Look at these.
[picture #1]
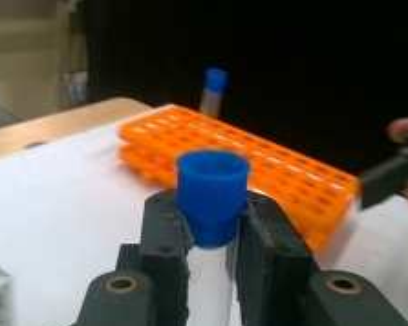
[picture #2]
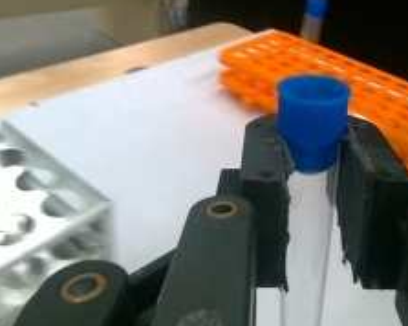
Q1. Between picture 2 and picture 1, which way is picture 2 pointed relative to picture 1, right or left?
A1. left

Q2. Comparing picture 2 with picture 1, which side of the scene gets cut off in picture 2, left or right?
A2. right

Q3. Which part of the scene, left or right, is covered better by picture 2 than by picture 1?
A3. left

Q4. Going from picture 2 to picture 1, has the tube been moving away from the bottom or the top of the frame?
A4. the top

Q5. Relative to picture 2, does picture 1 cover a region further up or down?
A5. up

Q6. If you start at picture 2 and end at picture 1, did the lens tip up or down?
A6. up

